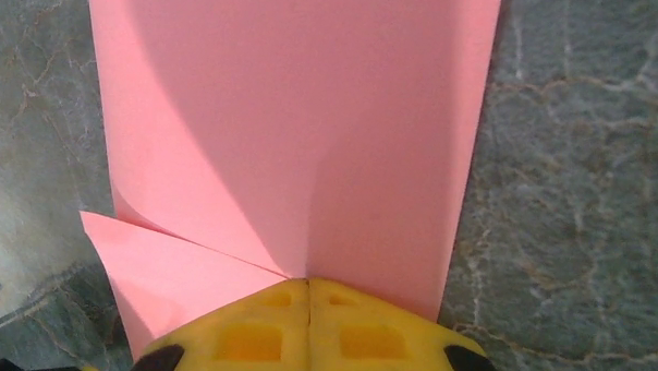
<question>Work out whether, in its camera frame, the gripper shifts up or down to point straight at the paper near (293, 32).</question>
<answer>up</answer>
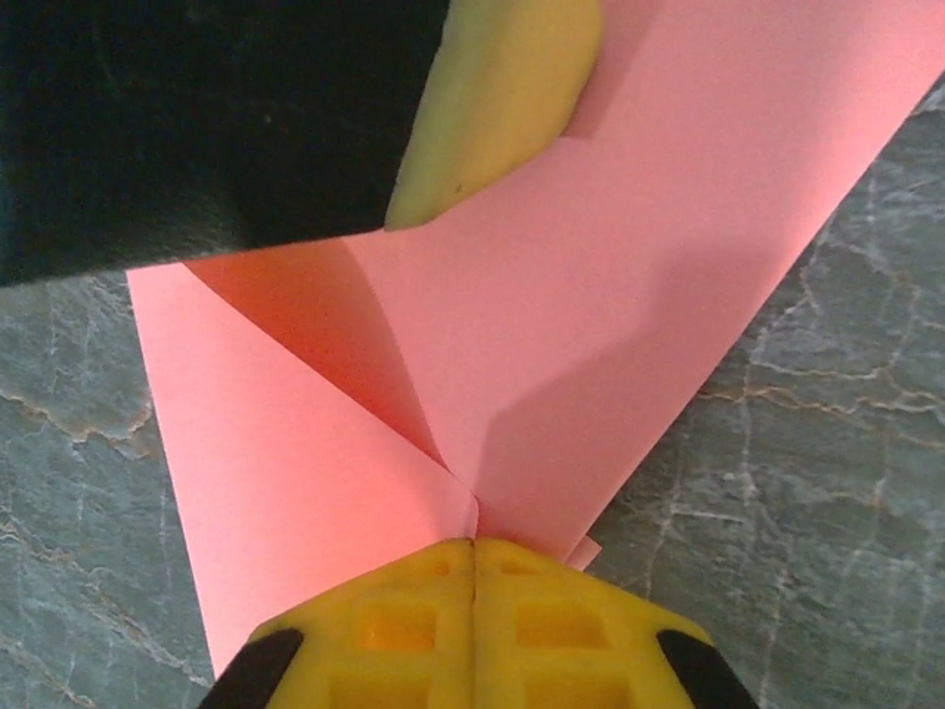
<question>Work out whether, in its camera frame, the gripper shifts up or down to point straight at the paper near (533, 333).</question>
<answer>up</answer>
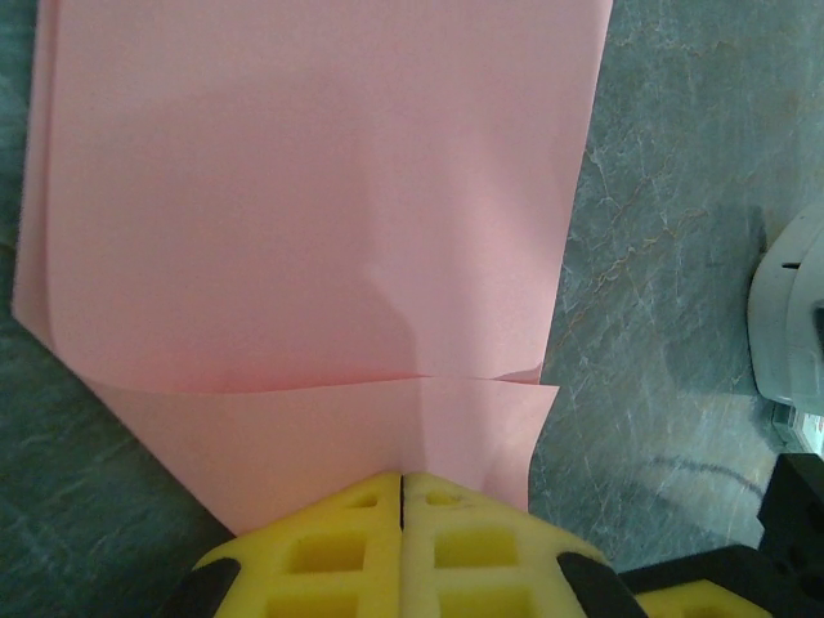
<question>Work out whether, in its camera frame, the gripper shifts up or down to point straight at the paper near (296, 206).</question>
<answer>up</answer>
